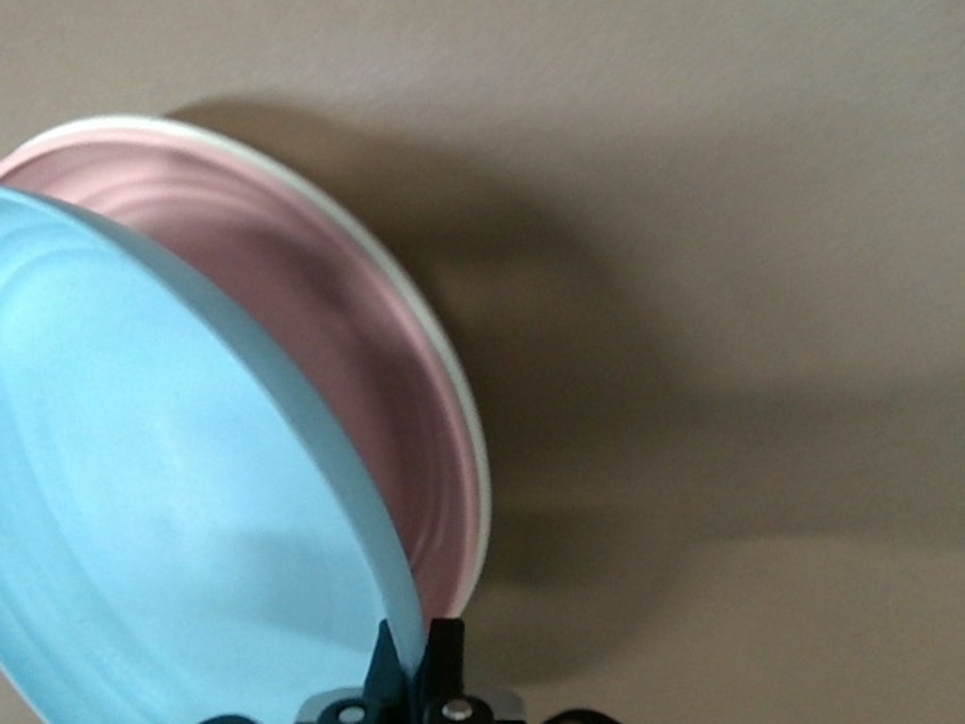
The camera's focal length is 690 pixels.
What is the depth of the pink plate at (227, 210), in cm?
19.1
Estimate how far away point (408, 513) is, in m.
0.201
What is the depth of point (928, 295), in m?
0.160
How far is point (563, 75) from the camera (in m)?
0.169
